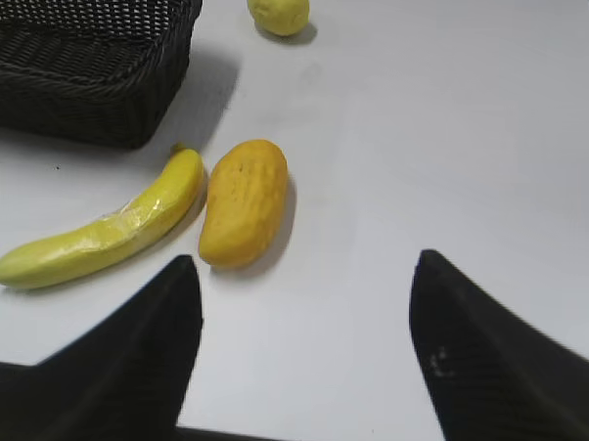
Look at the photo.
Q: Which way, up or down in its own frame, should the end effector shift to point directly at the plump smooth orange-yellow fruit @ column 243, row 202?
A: down
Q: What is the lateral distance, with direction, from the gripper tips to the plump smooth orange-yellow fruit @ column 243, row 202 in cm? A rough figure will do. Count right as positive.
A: -4
